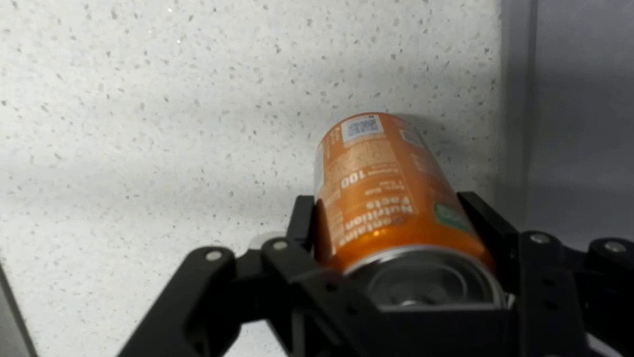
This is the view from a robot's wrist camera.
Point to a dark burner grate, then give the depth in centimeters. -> can't see any dark burner grate
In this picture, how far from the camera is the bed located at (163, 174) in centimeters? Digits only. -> not found
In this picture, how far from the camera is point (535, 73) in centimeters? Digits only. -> 20.5
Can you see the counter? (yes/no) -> yes
